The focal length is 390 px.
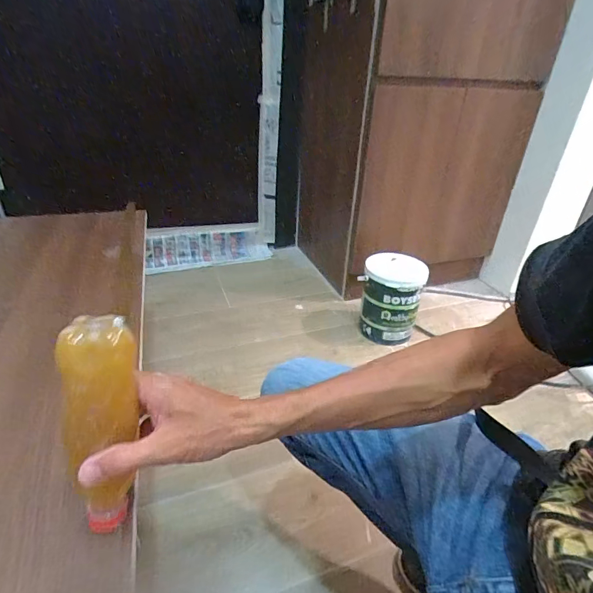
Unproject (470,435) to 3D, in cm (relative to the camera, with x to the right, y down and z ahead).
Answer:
(20.3, 16.3, 45.3)

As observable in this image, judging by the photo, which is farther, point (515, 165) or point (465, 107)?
point (515, 165)

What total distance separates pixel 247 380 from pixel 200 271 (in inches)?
24.34

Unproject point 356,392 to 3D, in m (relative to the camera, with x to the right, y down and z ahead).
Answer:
(0.053, 0.086, 0.345)

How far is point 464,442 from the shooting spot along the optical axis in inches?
17.71

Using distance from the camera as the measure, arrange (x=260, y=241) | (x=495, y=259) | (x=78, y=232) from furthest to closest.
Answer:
(x=260, y=241), (x=495, y=259), (x=78, y=232)

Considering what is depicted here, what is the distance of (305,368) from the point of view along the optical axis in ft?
1.81

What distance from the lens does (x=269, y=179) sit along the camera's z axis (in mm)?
1488

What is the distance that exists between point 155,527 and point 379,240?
104.6 cm

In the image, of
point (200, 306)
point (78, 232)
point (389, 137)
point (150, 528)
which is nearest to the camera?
point (150, 528)

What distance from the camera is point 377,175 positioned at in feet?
3.92

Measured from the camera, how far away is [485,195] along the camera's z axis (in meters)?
1.40

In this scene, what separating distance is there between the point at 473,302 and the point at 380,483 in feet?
3.50

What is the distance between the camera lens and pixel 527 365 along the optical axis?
1.131ft

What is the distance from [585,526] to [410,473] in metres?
0.18

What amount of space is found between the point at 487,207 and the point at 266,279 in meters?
0.85

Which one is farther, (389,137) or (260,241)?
(260,241)

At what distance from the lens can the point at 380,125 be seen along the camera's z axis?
3.476 ft

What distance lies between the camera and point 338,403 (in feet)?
1.12

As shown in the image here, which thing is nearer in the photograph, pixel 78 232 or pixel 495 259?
pixel 78 232

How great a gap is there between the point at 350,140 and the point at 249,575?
3.448 feet

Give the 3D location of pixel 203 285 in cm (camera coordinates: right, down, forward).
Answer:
(-33.6, -4.1, 139.4)

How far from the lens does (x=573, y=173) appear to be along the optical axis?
1305 mm
